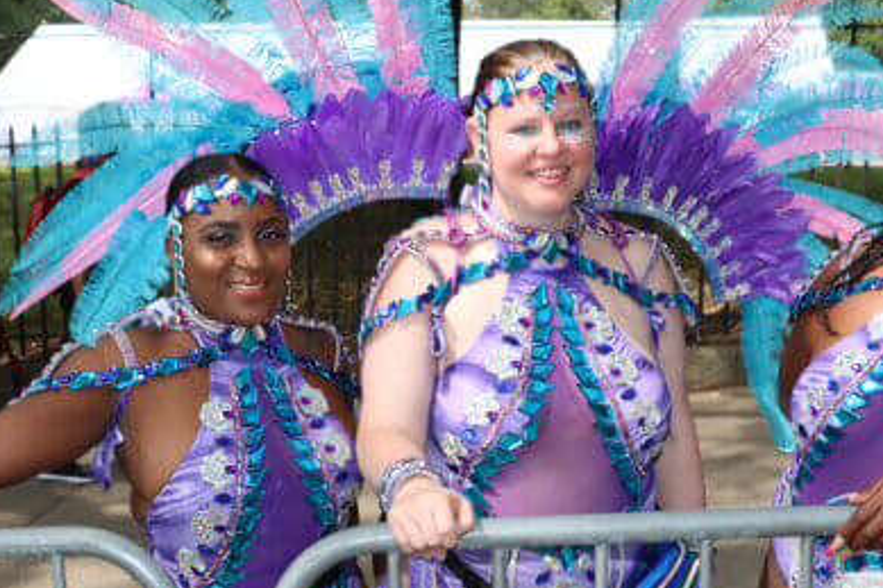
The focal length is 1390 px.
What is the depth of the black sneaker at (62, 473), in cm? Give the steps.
Edge pixels: (35, 476), (94, 476)
Real size across the view ~ 31.0 cm
Size in the image = 94 - 35 = 59 px
Distance from the camera = focal length * real size / size in the image = 1390 * 31.0 / 59 = 730.3 cm
